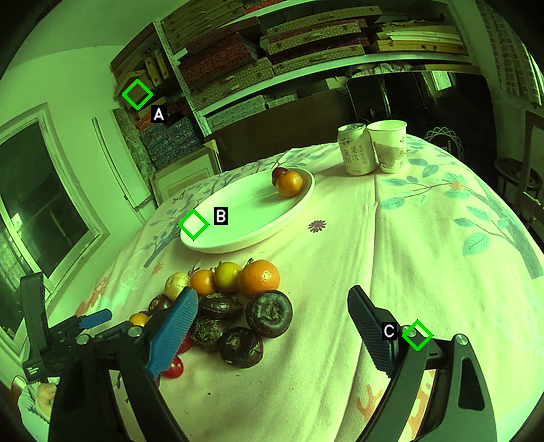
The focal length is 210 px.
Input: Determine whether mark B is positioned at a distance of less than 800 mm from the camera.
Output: yep
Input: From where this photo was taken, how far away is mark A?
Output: 1091 mm
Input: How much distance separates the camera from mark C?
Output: 61 mm
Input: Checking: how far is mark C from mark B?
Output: 402 mm
